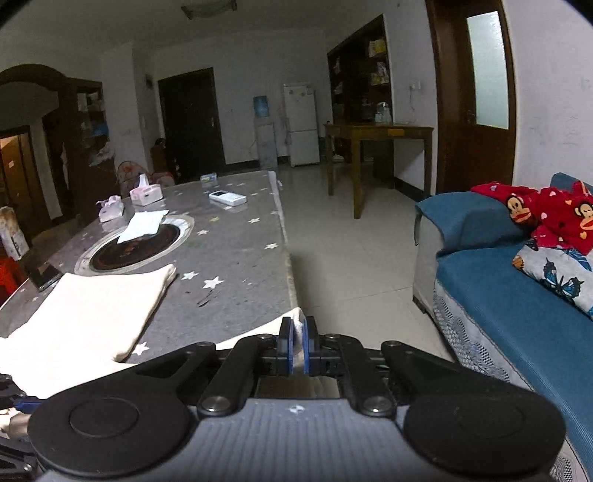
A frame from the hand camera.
Which of these is closer to the viewer: the surface at column 381, row 60 or the surface at column 258, row 87? Answer: the surface at column 381, row 60
Which is further off, the surface at column 305, row 116 or the surface at column 435, row 158? Answer: the surface at column 305, row 116
Quick one: the surface at column 139, row 161 nearer the lens than the surface at column 447, row 294? Return a boolean. Answer: false
From this vantage point, how far off is the surface at column 423, row 382? Answer: approximately 0.2ft
The surface at column 447, row 294 is how far from the surface at column 139, row 161? Answer: approximately 14.3ft
